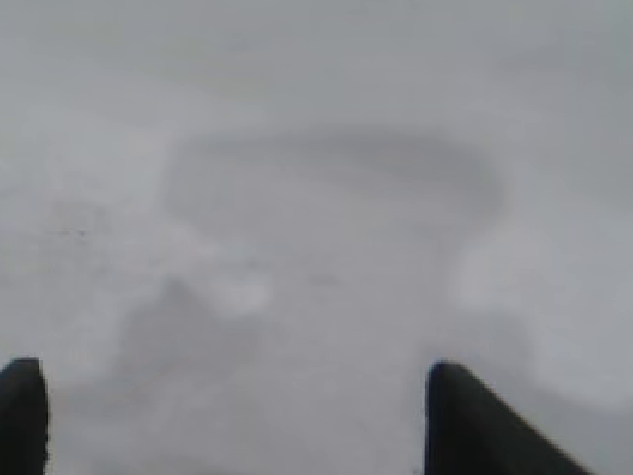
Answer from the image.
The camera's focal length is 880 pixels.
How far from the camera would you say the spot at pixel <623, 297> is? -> It's about 21.9 centimetres away.
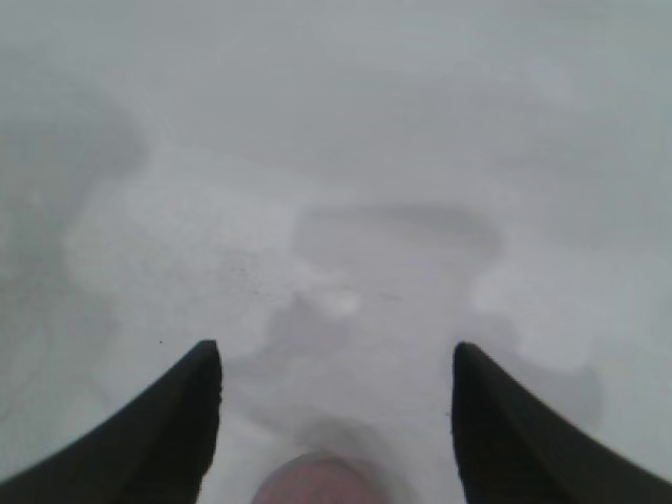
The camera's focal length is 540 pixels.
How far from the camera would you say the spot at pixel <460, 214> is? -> It's about 22.0 centimetres away.
